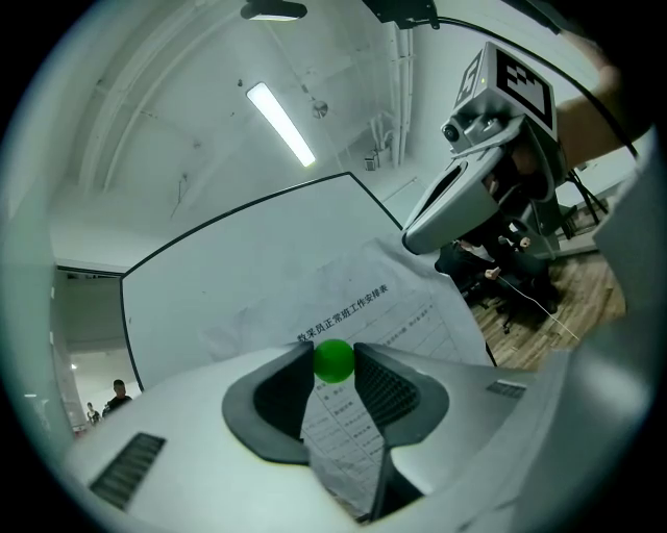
Question: Which of the two, the small green ball at x=335, y=357 or the spot at pixel x=261, y=167, is further from the camera?
Answer: spot at pixel x=261, y=167

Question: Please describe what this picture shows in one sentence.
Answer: A fisheye view shows a gripper with dark ridged fingers at a green ball and a printed sheet of paper, with a second hand-held gripper, a whiteboard and several people in the room beyond.

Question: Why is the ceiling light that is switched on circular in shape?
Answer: It is not circular; it is a long, straight strip.

Question: Compute the depth of the spot at pixel x=336, y=229 in camera coordinates. (in feet) Round it. Number only.
Answer: 2

Question: What depth would a depth sensor at the camera report for the spot at pixel x=296, y=200 in feet? Round it. Number only.
Answer: 2

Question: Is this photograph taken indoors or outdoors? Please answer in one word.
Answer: Indoors

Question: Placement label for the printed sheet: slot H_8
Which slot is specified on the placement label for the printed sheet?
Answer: The label specifies slot H_8.

